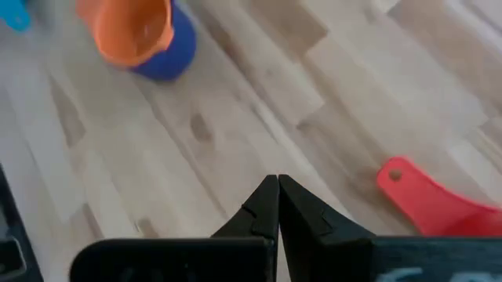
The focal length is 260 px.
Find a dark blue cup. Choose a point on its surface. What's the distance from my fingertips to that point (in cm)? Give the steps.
Where the fingertips would meet: at (279, 185), depth ≈ 10.9 cm
Dark blue cup: at (169, 53), depth ≈ 22.7 cm
Forward = object depth − fingertip depth = 22.7 − 10.9 = 11.8 cm
Right of the fingertips ≈ -8.8 cm
Down from the fingertips ≈ -9.8 cm
Distance = √(forward² + right² + down²) = √(11.8² + (-8.8)² + (-9.8)²) = 17.7 cm
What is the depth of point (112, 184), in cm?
27.6
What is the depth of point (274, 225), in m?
0.06
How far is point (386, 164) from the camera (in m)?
0.20
